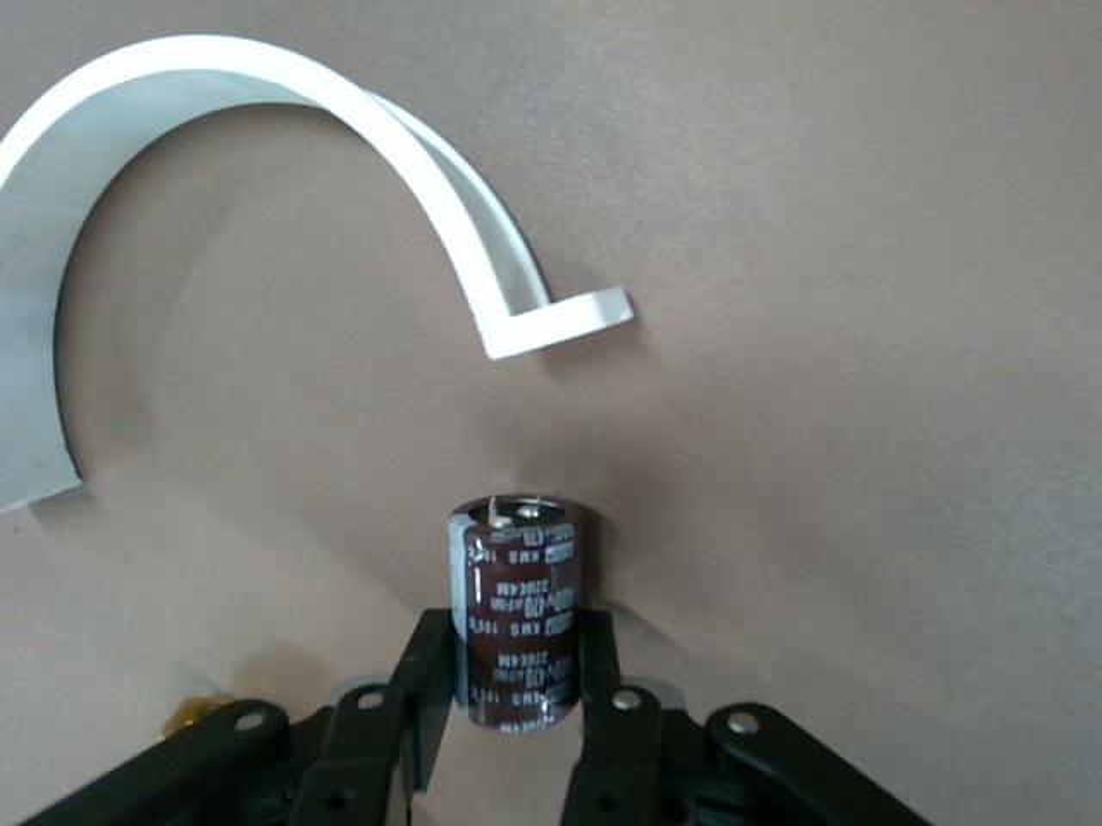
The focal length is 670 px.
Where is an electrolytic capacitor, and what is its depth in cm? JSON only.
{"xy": [515, 604], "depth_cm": 13.9}
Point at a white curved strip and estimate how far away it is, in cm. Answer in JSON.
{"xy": [260, 86], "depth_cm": 15.3}
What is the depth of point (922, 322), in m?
0.136
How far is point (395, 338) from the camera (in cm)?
16.7
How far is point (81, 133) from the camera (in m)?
0.160
